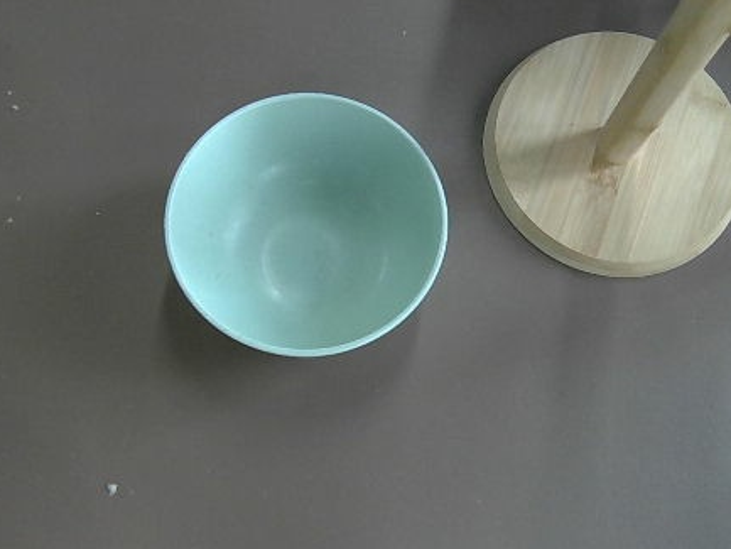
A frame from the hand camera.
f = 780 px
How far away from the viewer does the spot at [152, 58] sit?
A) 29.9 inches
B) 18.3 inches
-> B)
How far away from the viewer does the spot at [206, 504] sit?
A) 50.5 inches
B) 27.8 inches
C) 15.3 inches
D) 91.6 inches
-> C)
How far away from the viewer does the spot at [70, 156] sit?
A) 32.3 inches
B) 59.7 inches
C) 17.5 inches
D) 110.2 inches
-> C)
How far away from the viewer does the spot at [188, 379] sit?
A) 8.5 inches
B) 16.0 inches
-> B)
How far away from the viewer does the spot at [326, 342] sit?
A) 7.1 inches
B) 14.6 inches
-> B)
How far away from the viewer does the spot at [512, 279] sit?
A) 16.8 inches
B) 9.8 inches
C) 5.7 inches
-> A)
